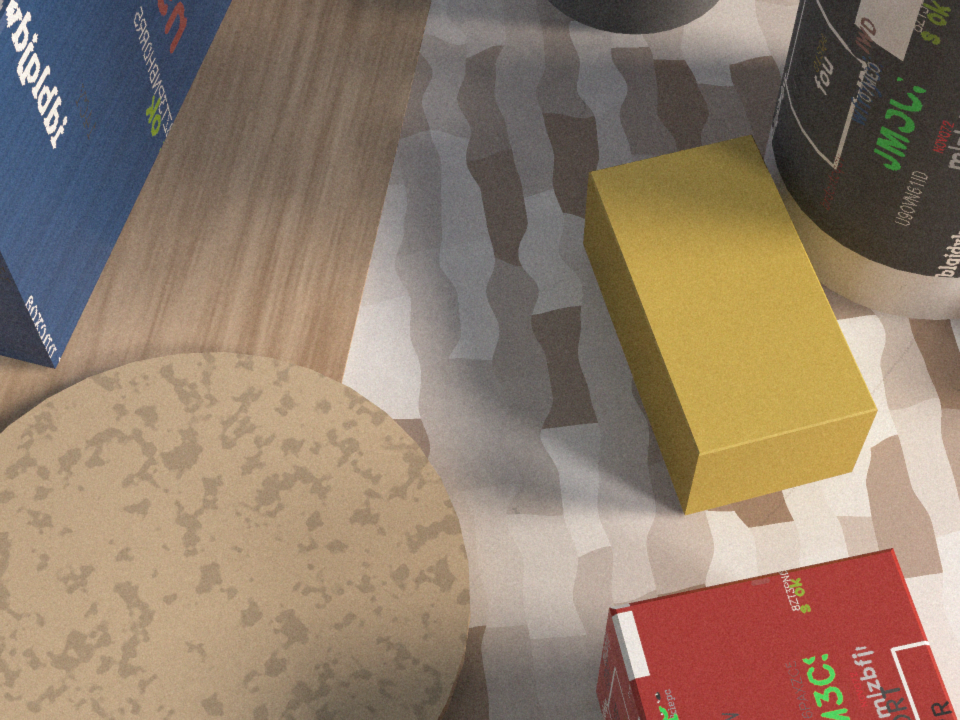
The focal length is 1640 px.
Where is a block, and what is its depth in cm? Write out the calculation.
Position in the image: (724, 325)
Opposite edges: (665, 154), (790, 487)
Apparent span = √((790 − 665)² + (487 − 154)²) = 356 px
Real span ≈ 6.6 cm
Distance = focal length × real span / apparent span = 1640 × 6.6 / 356 = 30.4 cm
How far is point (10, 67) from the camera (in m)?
0.264
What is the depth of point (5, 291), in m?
0.289
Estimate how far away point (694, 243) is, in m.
0.296
